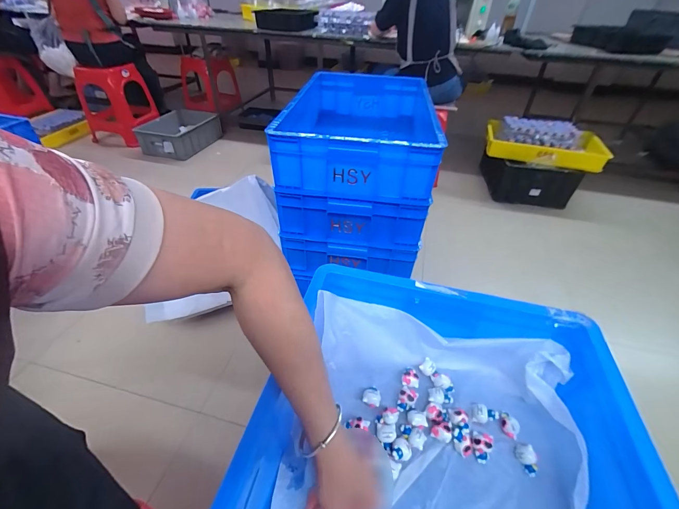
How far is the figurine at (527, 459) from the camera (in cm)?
40.5
